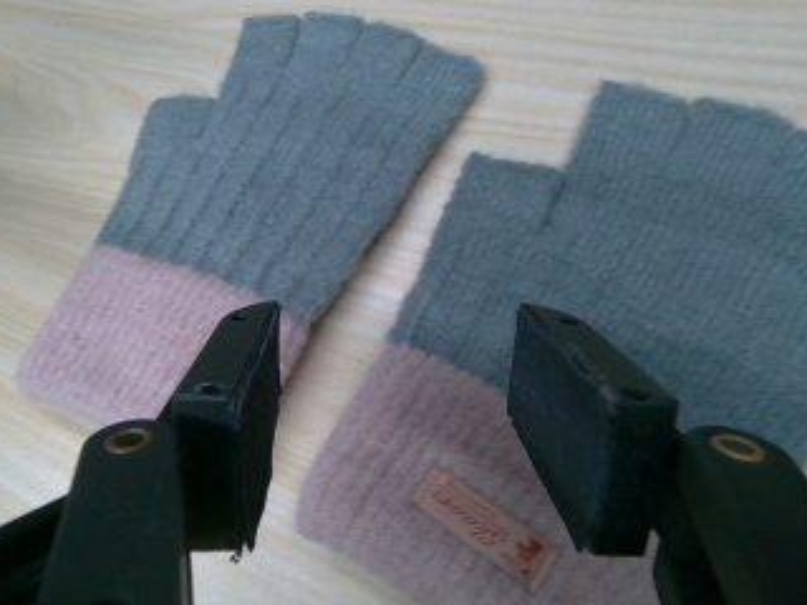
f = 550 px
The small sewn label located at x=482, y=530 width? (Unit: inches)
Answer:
0.4in or so.
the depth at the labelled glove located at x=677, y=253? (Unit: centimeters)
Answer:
Approximately 13.6cm.
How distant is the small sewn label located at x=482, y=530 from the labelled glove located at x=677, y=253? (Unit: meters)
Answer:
It's about 0.083m.
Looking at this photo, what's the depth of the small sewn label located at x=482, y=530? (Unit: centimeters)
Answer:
Maybe 12.0cm.
